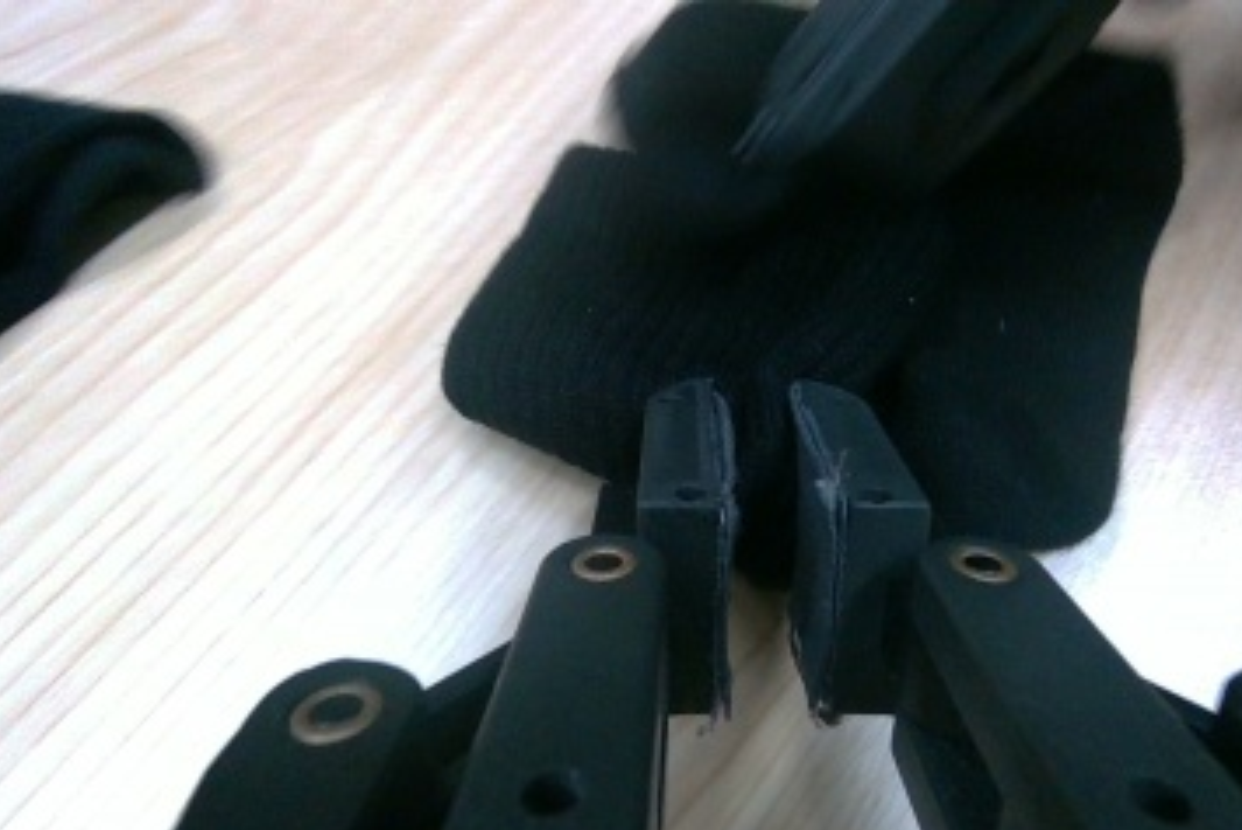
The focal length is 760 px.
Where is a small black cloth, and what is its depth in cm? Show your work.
Pixel: (949, 302)
Endpoints: (511, 247), (1132, 351)
Apparent size = √((1132 − 511)² + (351 − 247)²) = 630 px
Physical size ≈ 9.7 cm
Distance from the camera = focal length × physical size / apparent size = 760 × 9.7 / 630 = 11.7 cm
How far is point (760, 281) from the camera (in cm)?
11.0
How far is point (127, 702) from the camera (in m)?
0.111
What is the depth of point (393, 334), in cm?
13.9
